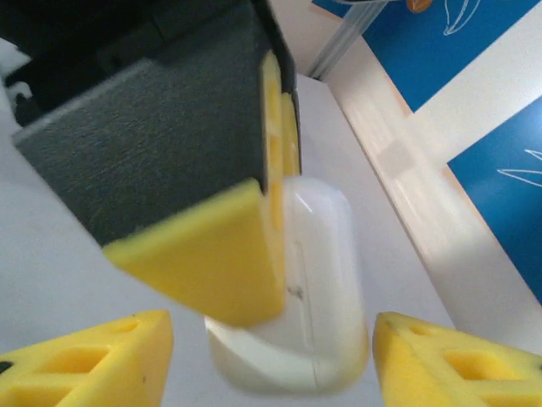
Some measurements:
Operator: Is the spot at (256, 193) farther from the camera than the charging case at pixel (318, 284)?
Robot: No
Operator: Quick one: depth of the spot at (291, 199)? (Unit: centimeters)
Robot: 8.7
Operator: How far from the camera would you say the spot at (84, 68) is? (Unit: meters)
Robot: 0.079
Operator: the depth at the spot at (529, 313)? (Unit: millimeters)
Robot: 516
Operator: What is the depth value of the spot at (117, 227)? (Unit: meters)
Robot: 0.067
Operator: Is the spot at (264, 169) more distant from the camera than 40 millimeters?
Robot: Yes
